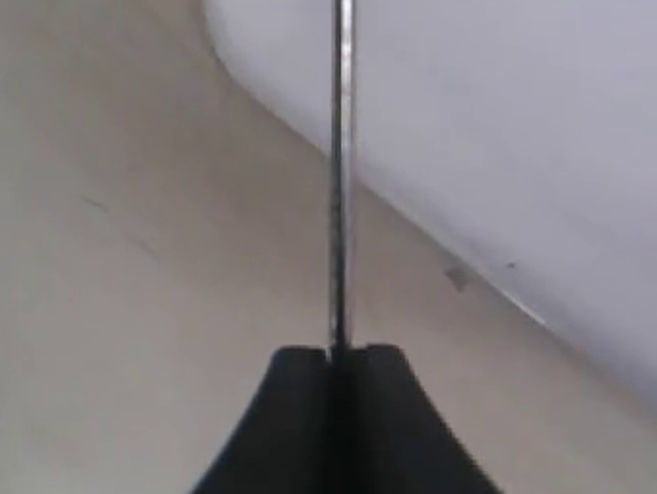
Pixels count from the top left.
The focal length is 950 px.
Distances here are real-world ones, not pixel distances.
The straight-line distance between the point at <326, 380> and the point at <543, 489> is 67 millimeters.
Seen from the camera, the point at <256, 415> lies at a depth of 99 millimeters.
Comparing the point at <326, 380> with the point at <229, 171>, the object at greater depth is the point at <229, 171>.
In camera coordinates, the point at <594, 33> has a depth of 147 millimeters.
In the comparison between the point at <386, 266> and the point at <644, 128>, the closer to the camera is the point at <644, 128>.
Relative to the camera, the point at <543, 489> sits at a depth of 158 millimeters.
